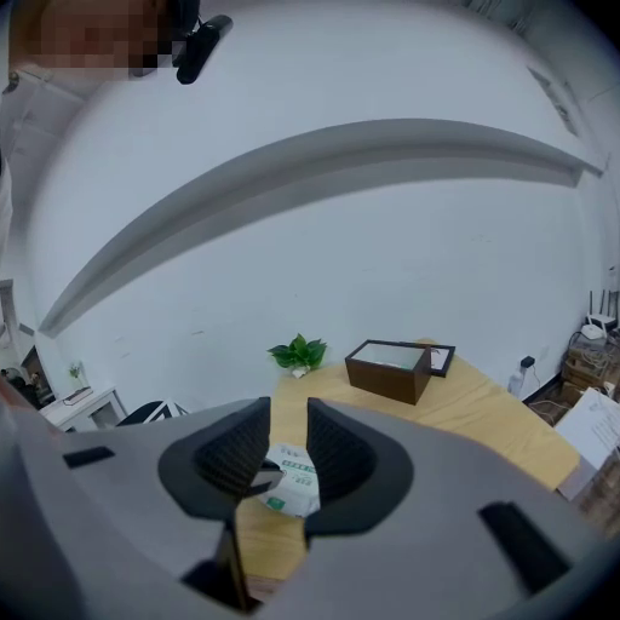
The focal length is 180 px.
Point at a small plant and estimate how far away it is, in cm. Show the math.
Position in the image: (304, 356)
Edges: (279, 366), (323, 343)
Size in pixels = sqrt((323 - 279)^2 + (366 - 343)^2) = 50 px
Real size ≈ 19.2 cm
Depth = focal length * real size / size in pixels = 180 * 19.2 / 50 = 69.1 cm
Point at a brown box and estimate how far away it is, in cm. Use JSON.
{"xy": [377, 367], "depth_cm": 42.6}
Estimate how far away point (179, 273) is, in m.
0.731
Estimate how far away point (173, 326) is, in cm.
78.5
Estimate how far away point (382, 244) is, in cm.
58.8
